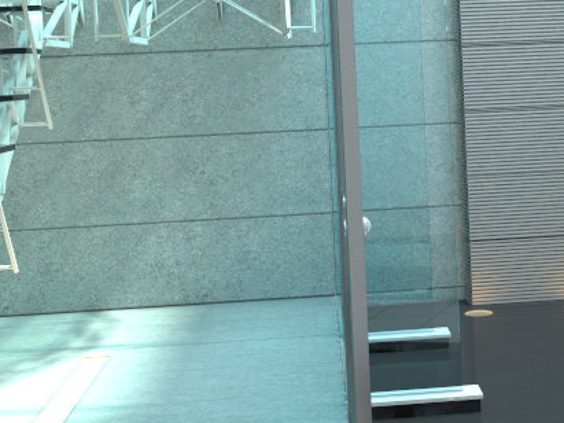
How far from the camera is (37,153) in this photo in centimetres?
592

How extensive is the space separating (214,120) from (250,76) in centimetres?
27

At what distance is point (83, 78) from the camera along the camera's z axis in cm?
587

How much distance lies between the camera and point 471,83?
5.66 m

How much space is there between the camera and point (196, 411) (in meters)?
4.11

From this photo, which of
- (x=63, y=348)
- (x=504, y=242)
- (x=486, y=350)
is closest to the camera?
(x=486, y=350)

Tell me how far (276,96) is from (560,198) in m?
1.45

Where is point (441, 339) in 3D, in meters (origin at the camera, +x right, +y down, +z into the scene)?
(0.53, 0.43, 4.07)

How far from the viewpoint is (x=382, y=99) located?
398 cm

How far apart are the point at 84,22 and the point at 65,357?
5.46 ft

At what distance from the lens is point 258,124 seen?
588 cm

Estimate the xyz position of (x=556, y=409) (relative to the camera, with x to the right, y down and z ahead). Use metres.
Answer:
(0.90, 0.66, 3.99)

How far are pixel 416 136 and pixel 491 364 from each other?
3.67 ft

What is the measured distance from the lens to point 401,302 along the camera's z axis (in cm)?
406

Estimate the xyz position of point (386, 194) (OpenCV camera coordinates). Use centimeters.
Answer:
(34, -6, 402)

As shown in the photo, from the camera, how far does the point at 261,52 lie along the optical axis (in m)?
5.84

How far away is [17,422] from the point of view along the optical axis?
13.6ft

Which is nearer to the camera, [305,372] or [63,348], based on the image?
[305,372]

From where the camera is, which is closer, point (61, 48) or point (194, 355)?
point (194, 355)

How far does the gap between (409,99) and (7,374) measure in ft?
6.35

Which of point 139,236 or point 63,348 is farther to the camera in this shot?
point 139,236

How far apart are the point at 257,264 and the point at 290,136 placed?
25.0 inches

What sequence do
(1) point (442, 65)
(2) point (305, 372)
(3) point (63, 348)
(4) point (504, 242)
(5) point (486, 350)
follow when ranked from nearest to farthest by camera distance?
1. (1) point (442, 65)
2. (2) point (305, 372)
3. (5) point (486, 350)
4. (3) point (63, 348)
5. (4) point (504, 242)
